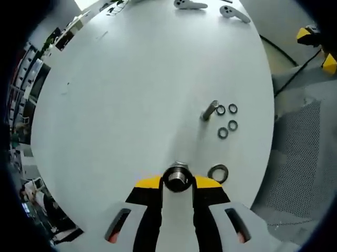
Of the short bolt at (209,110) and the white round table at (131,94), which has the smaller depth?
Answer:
short bolt
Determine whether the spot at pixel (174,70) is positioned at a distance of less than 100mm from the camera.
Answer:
No.
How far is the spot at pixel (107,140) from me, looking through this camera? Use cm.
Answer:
18.4
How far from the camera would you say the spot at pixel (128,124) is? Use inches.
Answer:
7.3
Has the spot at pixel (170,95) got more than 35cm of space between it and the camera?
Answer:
No.
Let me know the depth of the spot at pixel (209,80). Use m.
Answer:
0.188
